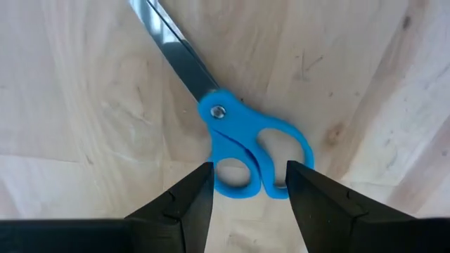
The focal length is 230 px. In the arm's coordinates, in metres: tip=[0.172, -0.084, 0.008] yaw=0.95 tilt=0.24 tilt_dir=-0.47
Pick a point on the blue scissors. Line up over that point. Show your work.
Blue scissors: at (242, 143)
Where the gripper would land: (246, 159)
Error right in the image ≈ -0.003 m
Error up in the image ≈ 0.009 m
Image right, in the arm's axes = (cos(yaw), sin(yaw)) = (cos(0.95), sin(0.95)) = (0.582, 0.813)
Image up, in the arm's axes = (-sin(yaw), cos(yaw)) = (-0.813, 0.582)
Move = error right × image right + error up × image up = -0.003 × (0.582, 0.813) + 0.009 × (-0.813, 0.582) = (-0.009, 0.003) m
Goal = tip + move = (0.172, -0.084) + (-0.009, 0.003) = (0.163, -0.081) m
Distance to move = √((-0.009)² + 0.003²) = 0.009 m
Lined up to begin with (within 0.02 m)? 0.009 < 0.02, so yes
